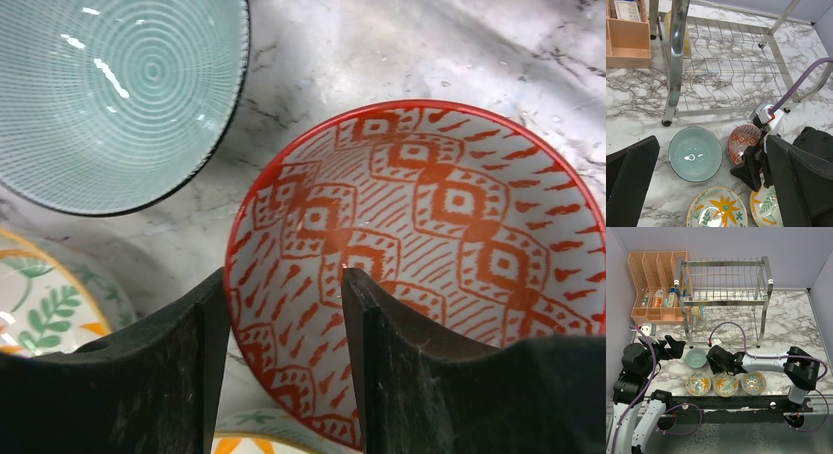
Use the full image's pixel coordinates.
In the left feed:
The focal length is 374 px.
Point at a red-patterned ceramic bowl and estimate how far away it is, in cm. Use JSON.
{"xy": [445, 218], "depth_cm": 14.1}
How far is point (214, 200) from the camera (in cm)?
17.8
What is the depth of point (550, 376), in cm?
3.3
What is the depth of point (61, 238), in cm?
19.4
